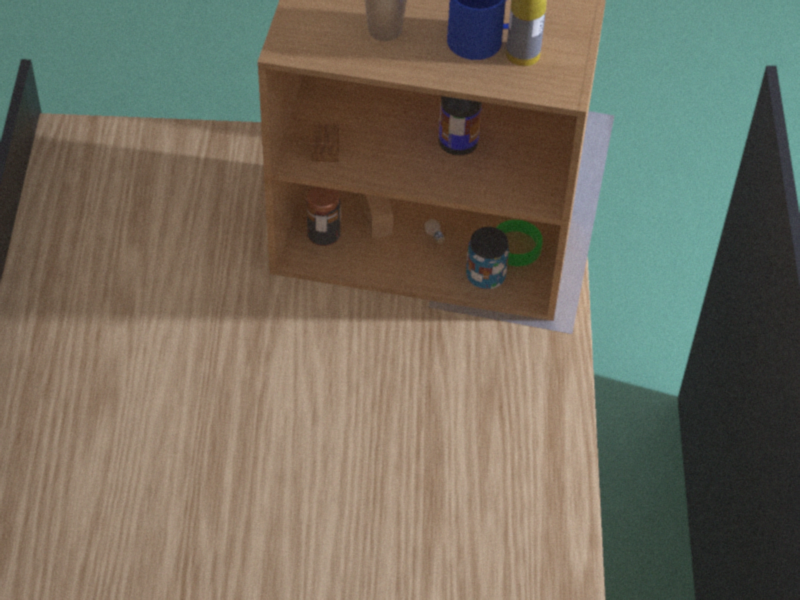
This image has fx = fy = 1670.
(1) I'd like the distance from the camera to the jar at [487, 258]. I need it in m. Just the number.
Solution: 2.98
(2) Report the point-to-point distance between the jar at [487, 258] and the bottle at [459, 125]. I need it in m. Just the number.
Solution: 0.27
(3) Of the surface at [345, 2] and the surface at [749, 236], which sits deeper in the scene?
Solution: surface at [749, 236]
